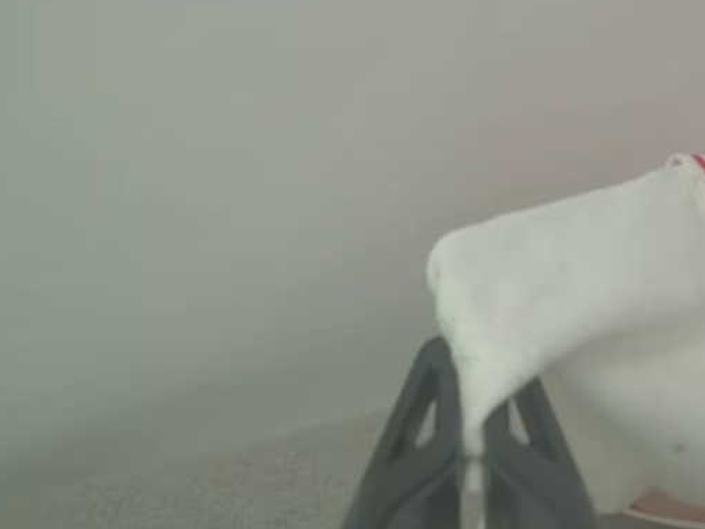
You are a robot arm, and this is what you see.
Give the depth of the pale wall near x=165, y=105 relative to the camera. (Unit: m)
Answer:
About 0.389 metres from the camera.
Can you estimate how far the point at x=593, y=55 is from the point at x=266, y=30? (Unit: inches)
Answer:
About 6.9 inches.
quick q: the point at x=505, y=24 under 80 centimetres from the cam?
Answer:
Yes
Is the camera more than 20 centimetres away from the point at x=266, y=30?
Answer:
Yes
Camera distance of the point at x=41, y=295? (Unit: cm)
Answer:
About 45.3 centimetres.
